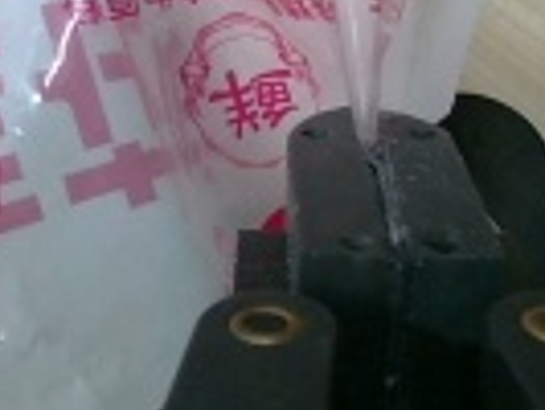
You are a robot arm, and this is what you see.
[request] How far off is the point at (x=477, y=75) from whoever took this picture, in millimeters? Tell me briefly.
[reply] 236 millimetres or so.
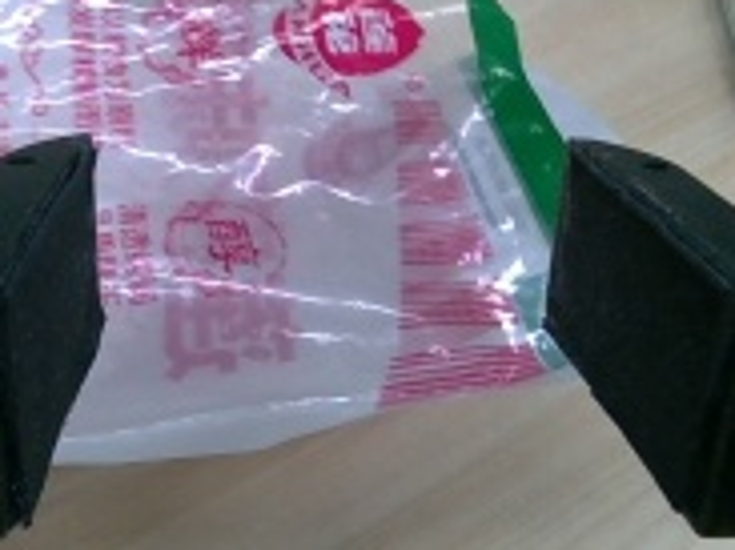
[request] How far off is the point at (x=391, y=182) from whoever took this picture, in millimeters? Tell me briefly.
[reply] 157 millimetres or so.
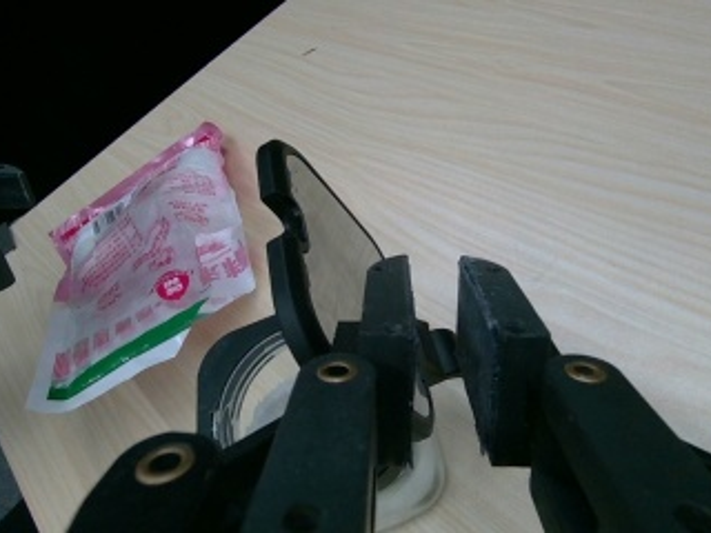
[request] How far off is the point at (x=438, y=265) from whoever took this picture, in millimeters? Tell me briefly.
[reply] 280 millimetres or so.
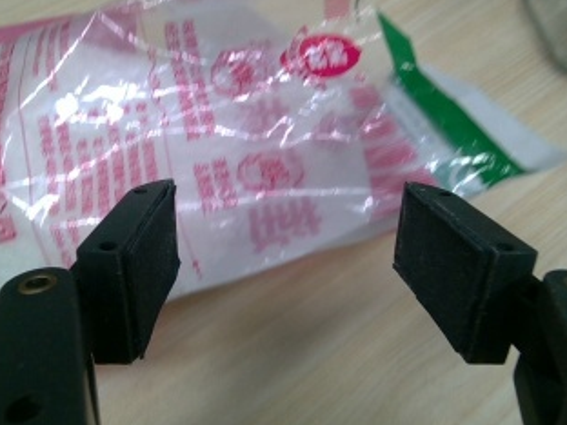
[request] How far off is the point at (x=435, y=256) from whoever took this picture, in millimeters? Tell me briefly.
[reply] 91 millimetres or so.
